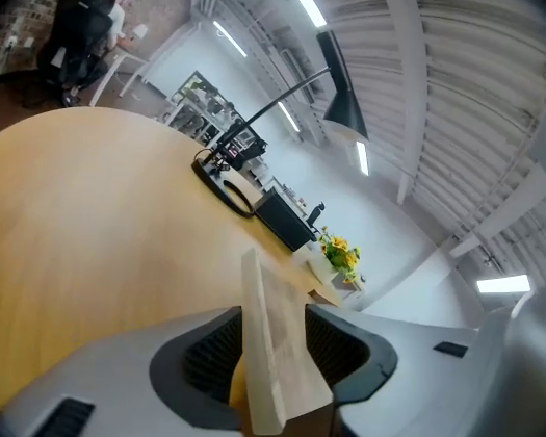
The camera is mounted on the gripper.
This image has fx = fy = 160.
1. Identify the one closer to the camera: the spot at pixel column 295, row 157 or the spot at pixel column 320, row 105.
In the comparison between the spot at pixel column 295, row 157 and the spot at pixel column 320, row 105, the closer to the camera is the spot at pixel column 320, row 105.
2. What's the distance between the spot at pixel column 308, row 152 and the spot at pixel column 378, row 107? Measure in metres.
distance from the spot at pixel column 308, row 152 to the spot at pixel column 378, row 107 is roughly 3.27 m
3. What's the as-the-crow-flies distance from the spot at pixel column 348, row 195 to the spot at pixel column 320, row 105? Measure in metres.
The distance of the spot at pixel column 348, row 195 from the spot at pixel column 320, row 105 is about 2.54 m.
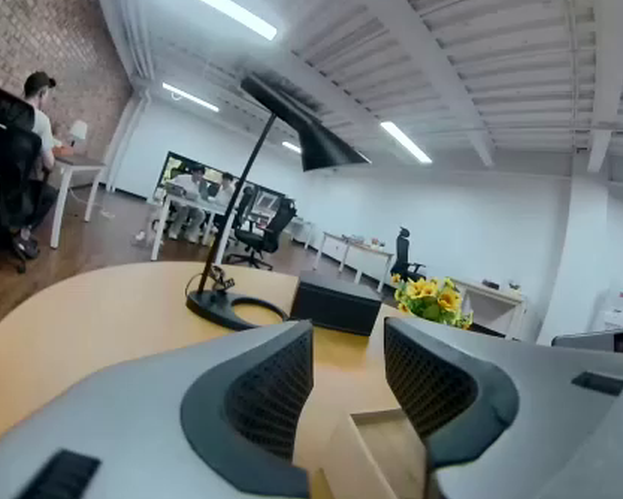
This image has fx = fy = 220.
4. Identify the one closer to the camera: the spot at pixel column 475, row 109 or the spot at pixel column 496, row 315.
In the comparison between the spot at pixel column 475, row 109 and the spot at pixel column 496, row 315, the closer to the camera is the spot at pixel column 475, row 109.
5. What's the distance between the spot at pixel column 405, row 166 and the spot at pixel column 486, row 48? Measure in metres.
distance from the spot at pixel column 405, row 166 to the spot at pixel column 486, row 48 is roughly 3.16 m
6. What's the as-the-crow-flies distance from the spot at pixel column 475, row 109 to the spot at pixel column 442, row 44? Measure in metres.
The distance of the spot at pixel column 475, row 109 from the spot at pixel column 442, row 44 is about 1.13 m.
